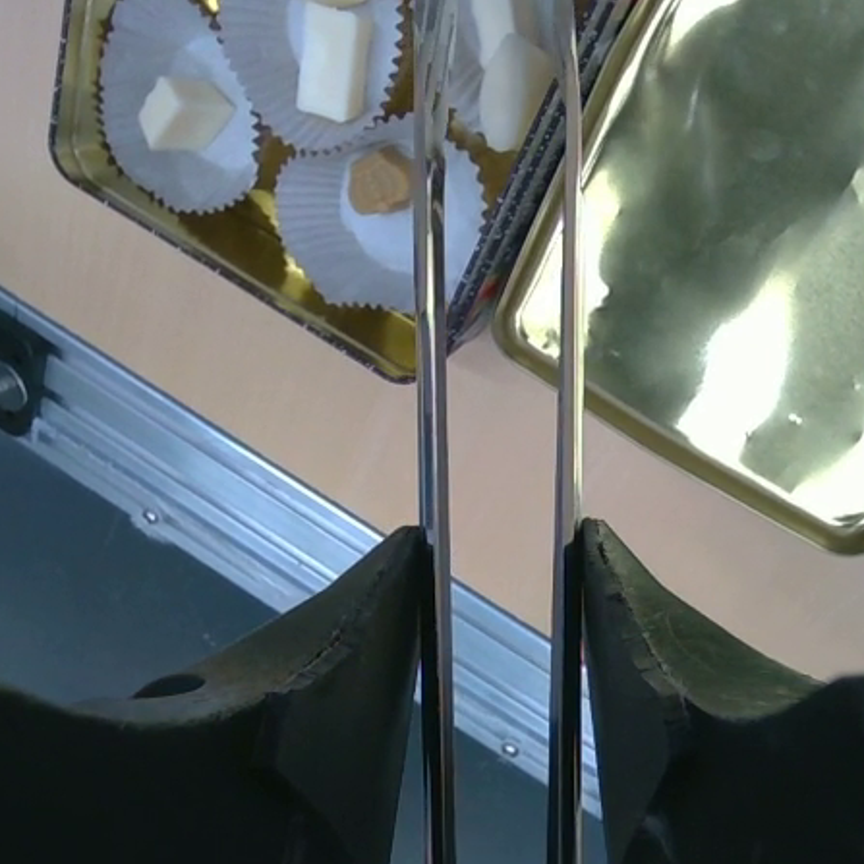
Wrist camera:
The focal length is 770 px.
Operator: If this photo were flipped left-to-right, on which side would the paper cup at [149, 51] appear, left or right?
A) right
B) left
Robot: A)
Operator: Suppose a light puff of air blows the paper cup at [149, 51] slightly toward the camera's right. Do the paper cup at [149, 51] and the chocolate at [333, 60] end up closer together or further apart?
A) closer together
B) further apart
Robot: A)
